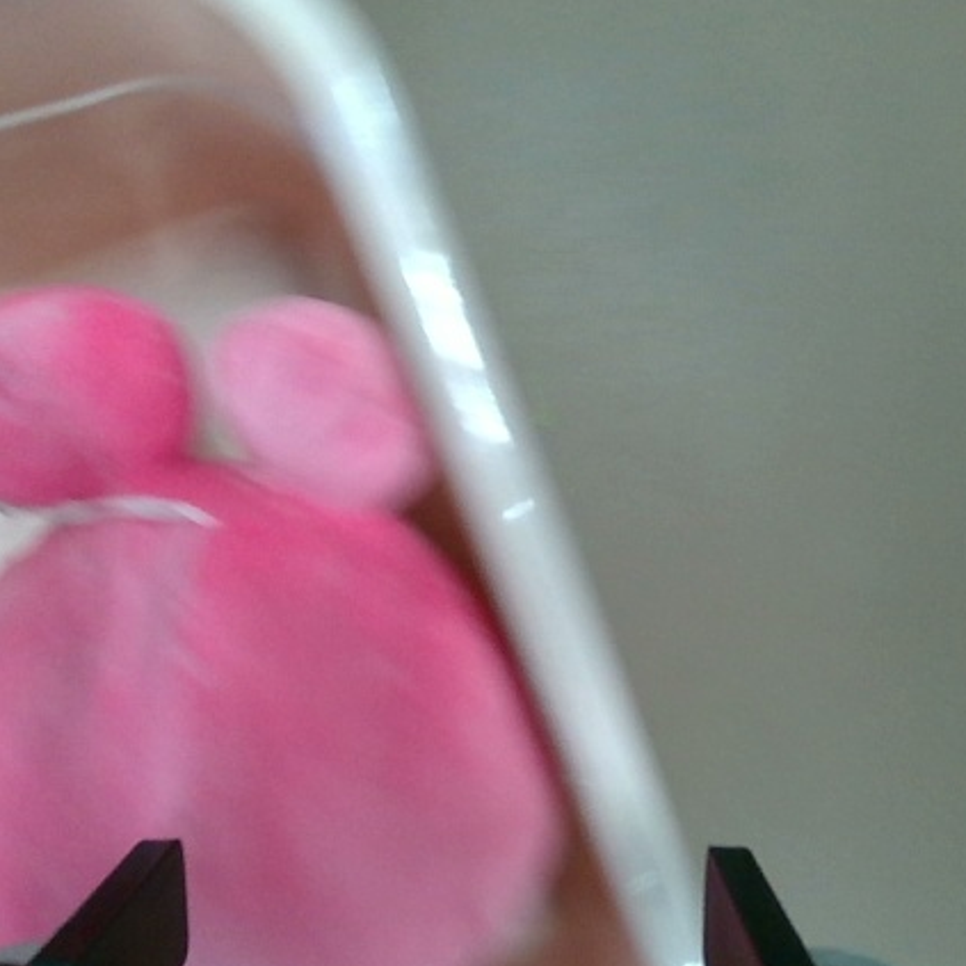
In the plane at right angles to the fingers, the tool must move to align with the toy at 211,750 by 59 mm to the left and 8 mm up.
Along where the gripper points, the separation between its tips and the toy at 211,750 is 42 mm.
